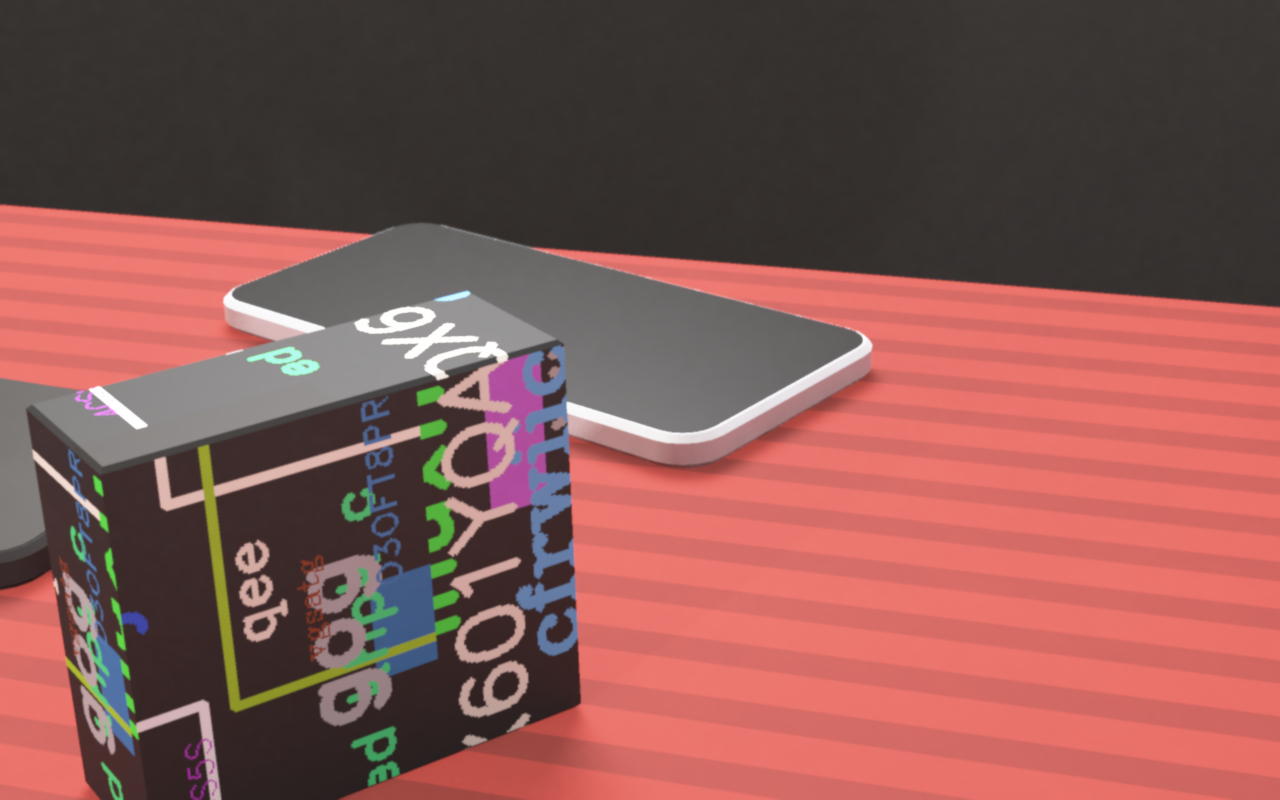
The image puts the phone @ (613, 328) at a depth of 51 centimeters.
In the depth comparison of the box @ (314, 556) and the surface at (36, 18), the closer one is the box @ (314, 556).
The range from the camera to the surface at (393, 274) is 55 centimeters.
